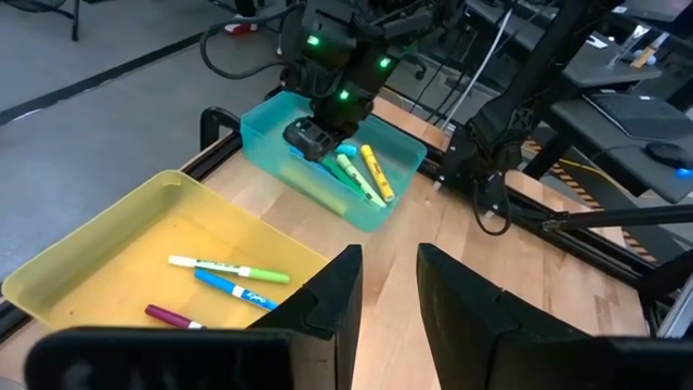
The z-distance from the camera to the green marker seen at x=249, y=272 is 41.0 centimetres.
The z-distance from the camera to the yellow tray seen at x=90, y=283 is 35.4 centimetres.
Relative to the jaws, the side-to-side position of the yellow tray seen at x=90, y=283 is 27.5 centimetres left.
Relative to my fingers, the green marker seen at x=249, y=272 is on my left.
